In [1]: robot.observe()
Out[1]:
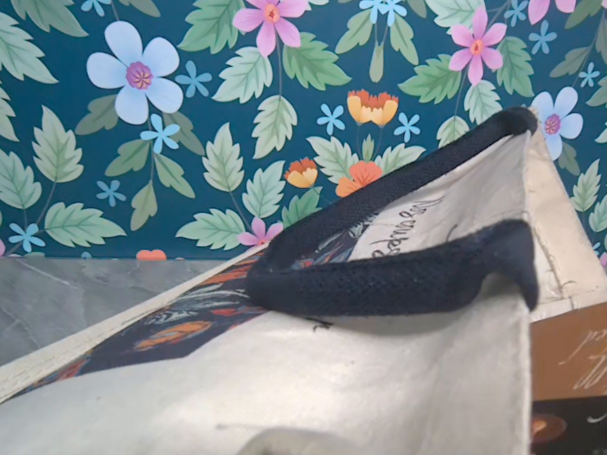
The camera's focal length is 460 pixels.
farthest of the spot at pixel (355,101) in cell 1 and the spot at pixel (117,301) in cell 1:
The spot at pixel (355,101) in cell 1
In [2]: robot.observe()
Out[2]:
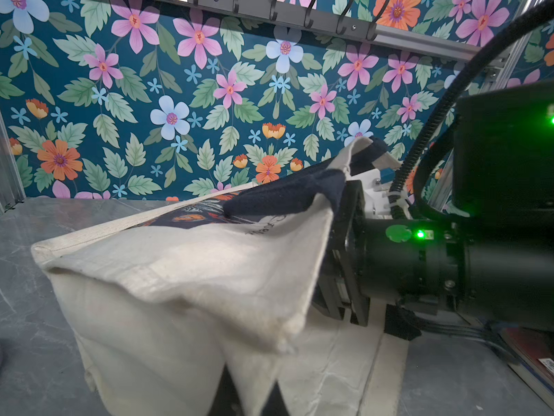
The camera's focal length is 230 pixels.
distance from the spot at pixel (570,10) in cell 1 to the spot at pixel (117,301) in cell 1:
0.579 m
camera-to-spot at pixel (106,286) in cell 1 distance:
0.502 m
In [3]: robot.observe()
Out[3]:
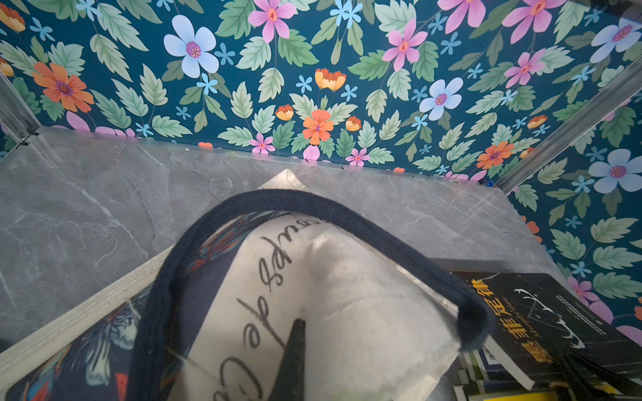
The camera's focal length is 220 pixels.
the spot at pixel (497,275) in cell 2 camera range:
0.136 m
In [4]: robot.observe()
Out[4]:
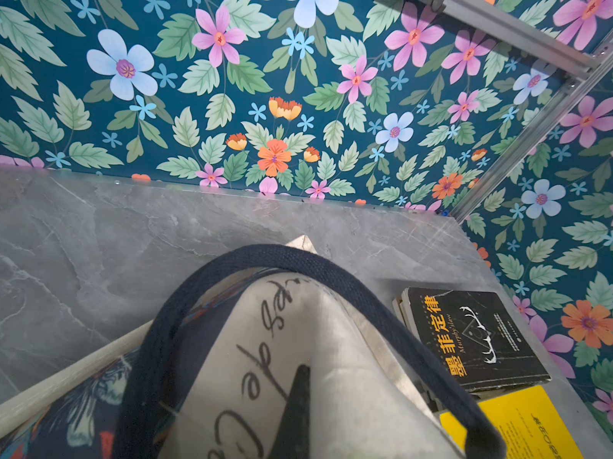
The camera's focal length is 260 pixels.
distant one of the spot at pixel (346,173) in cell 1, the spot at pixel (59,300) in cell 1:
The spot at pixel (346,173) in cell 1
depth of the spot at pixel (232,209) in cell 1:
0.584 m
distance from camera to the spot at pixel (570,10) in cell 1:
0.529 m
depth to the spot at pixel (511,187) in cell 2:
0.127 m
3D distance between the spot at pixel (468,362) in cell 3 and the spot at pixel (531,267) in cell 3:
0.313 m
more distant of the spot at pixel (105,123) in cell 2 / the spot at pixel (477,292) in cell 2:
The spot at pixel (105,123) in cell 2
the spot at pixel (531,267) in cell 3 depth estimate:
0.496 m
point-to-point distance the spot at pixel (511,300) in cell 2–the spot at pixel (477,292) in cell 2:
0.013 m
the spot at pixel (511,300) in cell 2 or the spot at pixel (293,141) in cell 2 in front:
The spot at pixel (511,300) in cell 2
